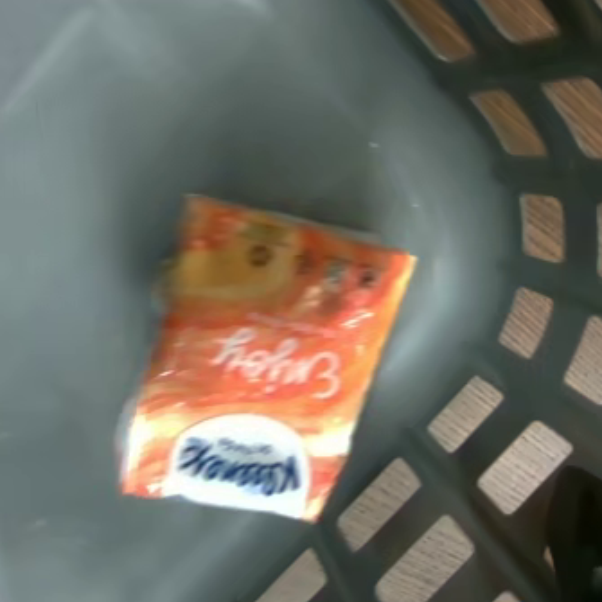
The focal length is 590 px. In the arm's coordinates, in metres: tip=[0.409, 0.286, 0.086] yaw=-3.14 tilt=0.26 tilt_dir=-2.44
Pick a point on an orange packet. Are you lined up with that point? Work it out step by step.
Orange packet: at (284, 290)
Spot straight below the gripper: (228, 391)
Gap right in the image ≈ 0.012 m
Gap up in the image ≈ 0.024 m
Image right, in the arm's axes = (cos(yaw), sin(yaw)) = (cos(-3.14), sin(-3.14)) = (-1.000, -0.002)
Image up, in the arm's axes = (-sin(yaw), cos(yaw)) = (0.002, -1.000)
Move = gap right × image right + gap up × image up = 0.012 × (-1.000, -0.002) + 0.024 × (0.002, -1.000) = (-0.012, -0.024) m
Goal = tip + move = (0.409, 0.286) + (-0.012, -0.024) = (0.397, 0.262) m
Length of the move = √((-0.012)² + (-0.024)²) = 0.027 m
Lined up (within 0.02 m)? 0.027 ≥ 0.02, so no
